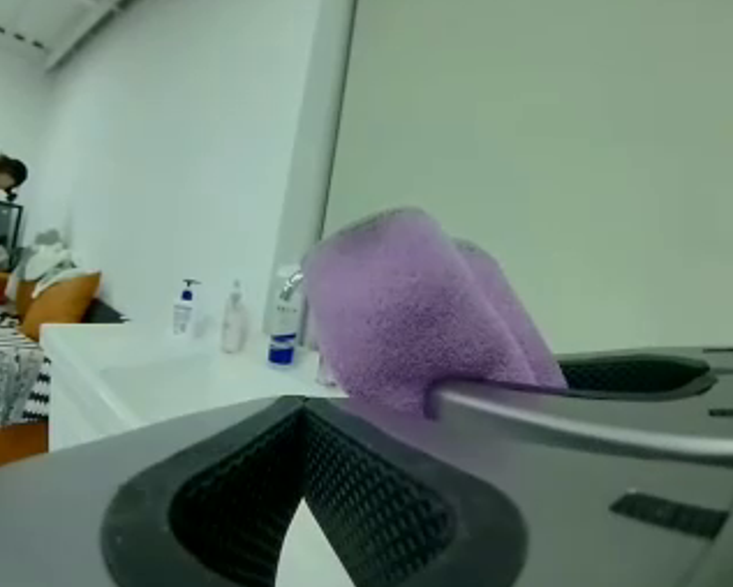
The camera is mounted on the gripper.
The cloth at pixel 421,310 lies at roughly 4.6 in from the camera.
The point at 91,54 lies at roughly 75.2 in from the camera.
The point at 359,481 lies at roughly 3.3 in from the camera.
